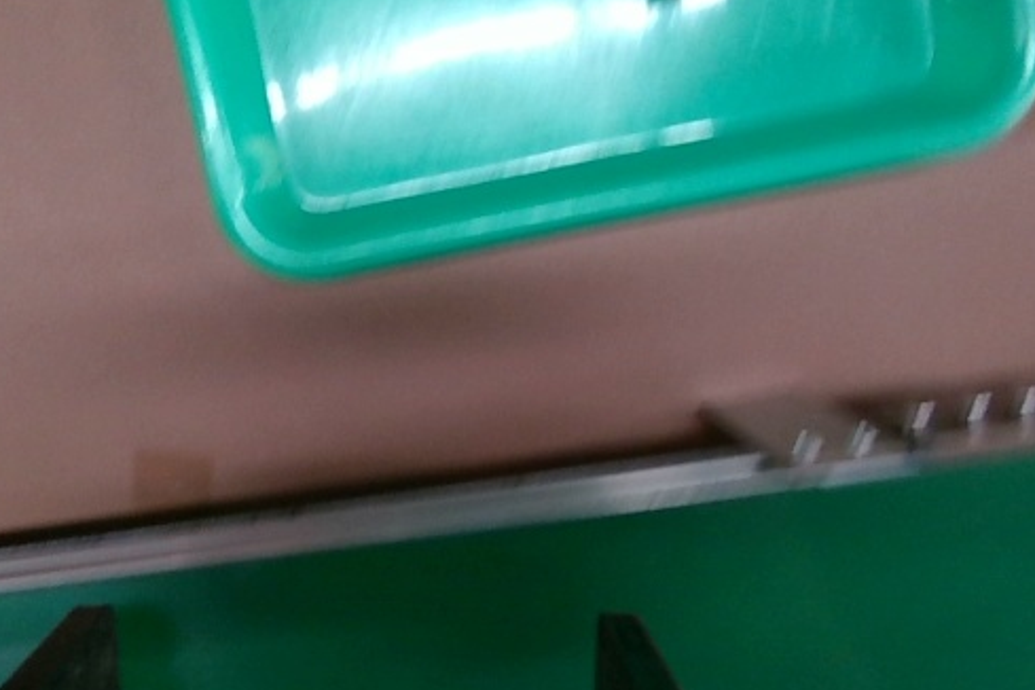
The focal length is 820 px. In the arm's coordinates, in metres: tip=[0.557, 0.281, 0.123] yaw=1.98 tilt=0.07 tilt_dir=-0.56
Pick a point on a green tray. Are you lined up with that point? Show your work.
Green tray: pixel (439, 58)
Going straight down, the gripper lands at: (390, 511)
Gap right in the picture: about 0.014 m
Gap up in the picture: about 0.132 m
Picture right, in the arm's axes = (cos(yaw), sin(yaw)) = (cos(1.98), sin(1.98)) = (-0.398, 0.917)
Picture up, in the arm's axes = (-sin(yaw), cos(yaw)) = (-0.917, -0.398)
Move = gap right * picture right + gap up * picture up = 0.014 * (-0.398, 0.917) + 0.132 * (-0.917, -0.398) = (-0.127, -0.040) m
New position = tip + move = (0.557, 0.281) + (-0.127, -0.040) = (0.430, 0.241) m
Length of the move = sqrt((-0.127)^2 + (-0.040)^2) = 0.133 m
Lined up (within 0.02 m)? 0.133 >= 0.02, so no
